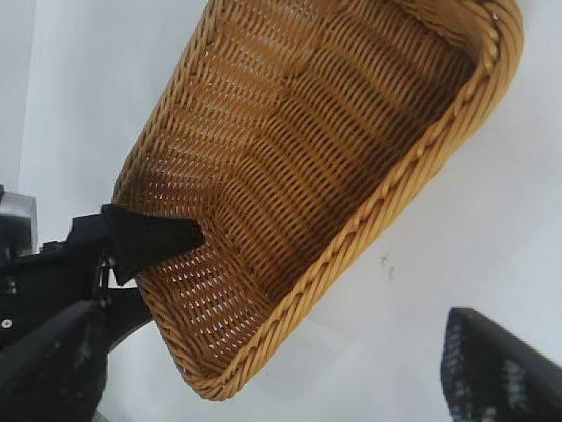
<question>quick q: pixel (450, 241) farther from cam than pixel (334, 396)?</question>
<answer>no</answer>
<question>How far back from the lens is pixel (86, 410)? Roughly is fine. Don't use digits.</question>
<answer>eleven centimetres</answer>
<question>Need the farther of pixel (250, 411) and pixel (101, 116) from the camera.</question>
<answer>pixel (101, 116)</answer>
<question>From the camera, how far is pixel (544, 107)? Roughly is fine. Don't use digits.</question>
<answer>twenty-eight centimetres</answer>
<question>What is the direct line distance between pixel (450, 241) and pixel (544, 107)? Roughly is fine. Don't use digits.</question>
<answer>nine centimetres</answer>
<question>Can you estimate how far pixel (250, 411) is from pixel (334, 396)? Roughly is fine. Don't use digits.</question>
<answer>eight centimetres</answer>
